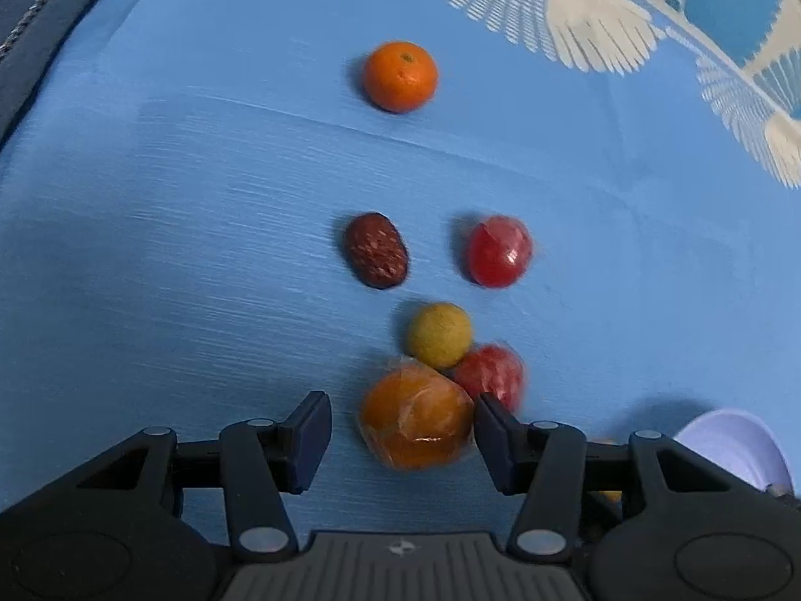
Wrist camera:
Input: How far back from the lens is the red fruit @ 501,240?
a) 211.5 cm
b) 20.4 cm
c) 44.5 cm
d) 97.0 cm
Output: b)
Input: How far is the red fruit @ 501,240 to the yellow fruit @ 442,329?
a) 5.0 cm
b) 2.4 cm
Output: a)
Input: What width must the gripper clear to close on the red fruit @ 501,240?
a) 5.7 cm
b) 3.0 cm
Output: b)
